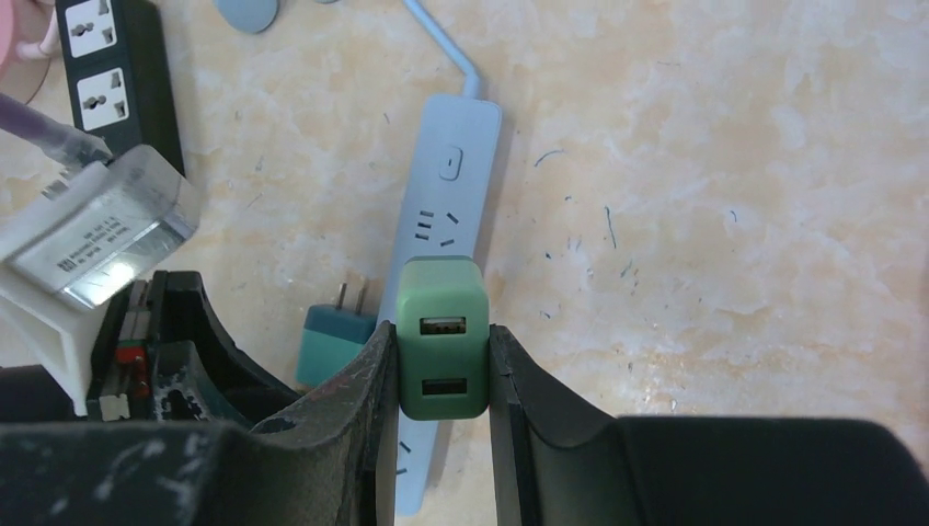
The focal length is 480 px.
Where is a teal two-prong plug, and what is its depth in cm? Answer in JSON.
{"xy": [336, 328], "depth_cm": 26.8}
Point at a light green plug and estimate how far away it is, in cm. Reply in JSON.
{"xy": [443, 304], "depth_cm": 12.7}
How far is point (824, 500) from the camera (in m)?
0.03
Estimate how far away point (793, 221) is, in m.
0.25
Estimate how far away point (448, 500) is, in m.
0.28
